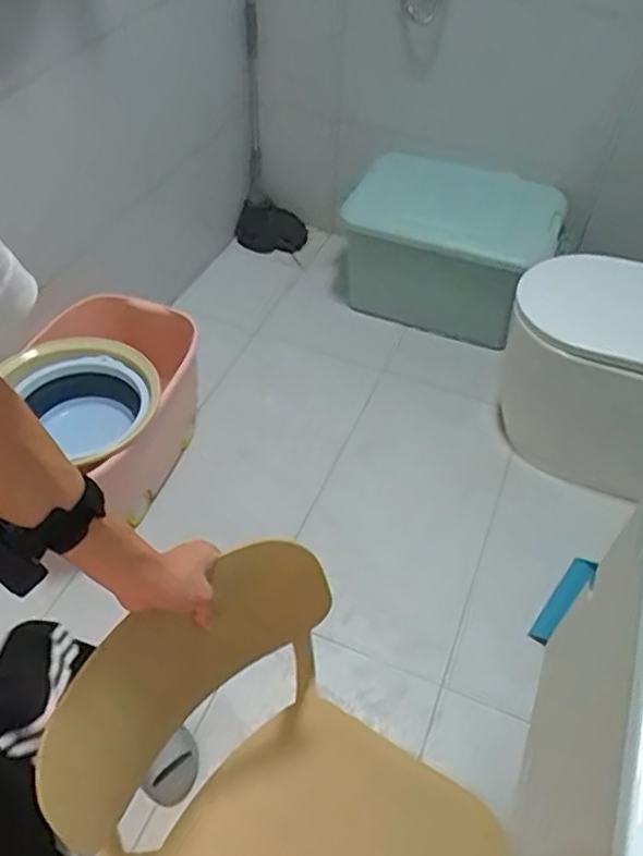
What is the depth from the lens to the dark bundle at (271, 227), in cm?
191.5
